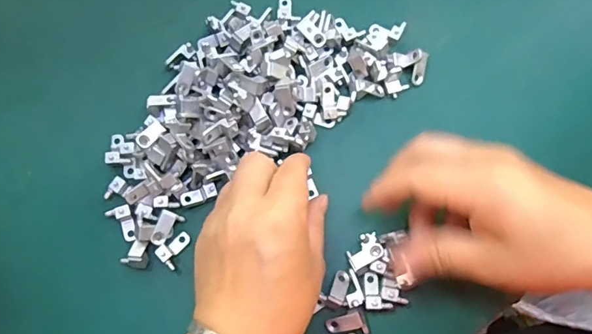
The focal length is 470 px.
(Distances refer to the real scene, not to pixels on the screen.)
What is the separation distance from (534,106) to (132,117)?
283 mm

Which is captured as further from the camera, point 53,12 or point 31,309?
point 53,12

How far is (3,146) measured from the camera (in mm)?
327

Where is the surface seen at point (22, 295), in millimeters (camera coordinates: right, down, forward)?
(-181, 85, 301)

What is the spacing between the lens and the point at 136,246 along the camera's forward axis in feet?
0.989

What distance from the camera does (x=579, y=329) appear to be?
0.386m

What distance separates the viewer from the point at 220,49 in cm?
33.8

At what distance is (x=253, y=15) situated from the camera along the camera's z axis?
347mm

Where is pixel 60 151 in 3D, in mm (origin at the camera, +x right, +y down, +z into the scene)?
(-166, -11, 325)

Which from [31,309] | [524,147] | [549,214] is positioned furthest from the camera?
[524,147]

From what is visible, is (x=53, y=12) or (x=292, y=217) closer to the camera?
(x=292, y=217)

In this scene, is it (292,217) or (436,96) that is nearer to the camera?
(292,217)

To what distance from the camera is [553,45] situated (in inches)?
13.86

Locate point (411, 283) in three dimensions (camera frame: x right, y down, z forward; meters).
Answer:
(0.071, 0.072, 0.294)

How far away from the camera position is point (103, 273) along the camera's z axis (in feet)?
1.009

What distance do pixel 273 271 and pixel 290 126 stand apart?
114 millimetres

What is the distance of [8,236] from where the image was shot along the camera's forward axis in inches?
12.24

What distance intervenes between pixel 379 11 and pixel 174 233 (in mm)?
217

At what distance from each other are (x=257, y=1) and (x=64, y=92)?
0.510 feet

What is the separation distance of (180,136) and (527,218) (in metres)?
0.206

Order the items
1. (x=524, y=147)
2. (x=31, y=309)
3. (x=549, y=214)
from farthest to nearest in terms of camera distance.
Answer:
(x=524, y=147), (x=31, y=309), (x=549, y=214)

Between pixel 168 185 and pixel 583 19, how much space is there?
32.1cm

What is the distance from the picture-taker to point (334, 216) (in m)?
0.318
